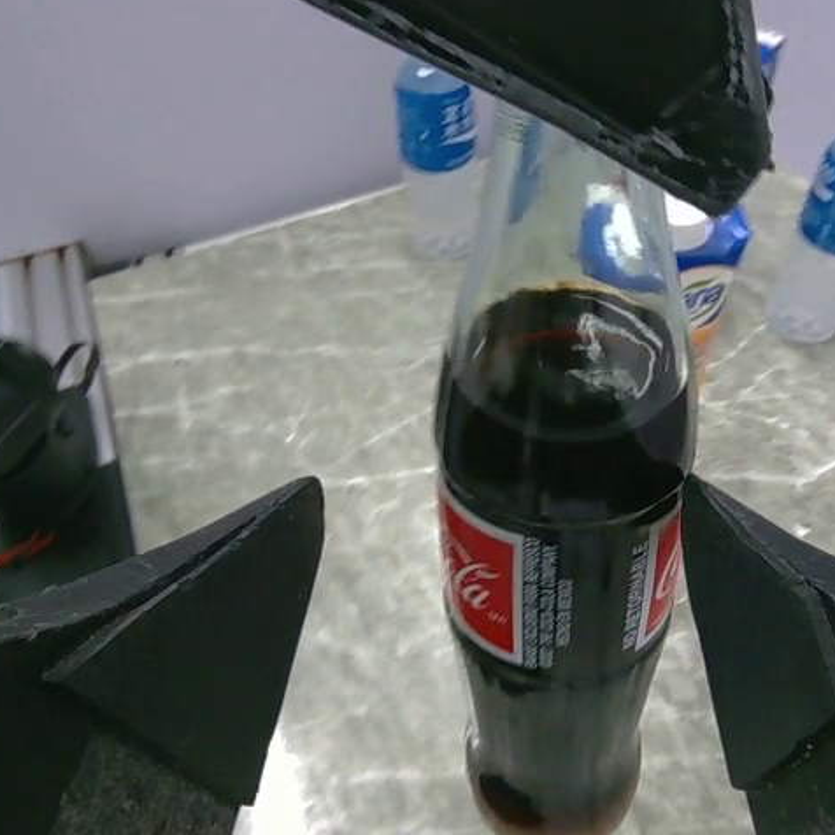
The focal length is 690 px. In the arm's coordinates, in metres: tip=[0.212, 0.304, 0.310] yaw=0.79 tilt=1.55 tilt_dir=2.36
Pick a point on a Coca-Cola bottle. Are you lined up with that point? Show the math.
Coca-Cola bottle: pixel (565, 418)
Spot straight below the gripper: (497, 496)
Offset right in the image: about 0.014 m
Offset up in the image: about 0.001 m
Image right, in the arm's axes = (cos(yaw), sin(yaw)) = (cos(0.79), sin(0.79)) = (0.704, 0.710)
Image up, in the arm's axes = (-sin(yaw), cos(yaw)) = (-0.710, 0.704)
Move = offset right * image right + offset up * image up = 0.014 * (0.704, 0.710) + 0.001 * (-0.710, 0.704) = (0.009, 0.011) m
New position = tip + move = (0.212, 0.304) + (0.009, 0.011) = (0.221, 0.315) m
Distance to move = sqrt(0.009^2 + 0.011^2) = 0.014 m
Lined up (within 0.02 m)? 0.014 < 0.02, so yes
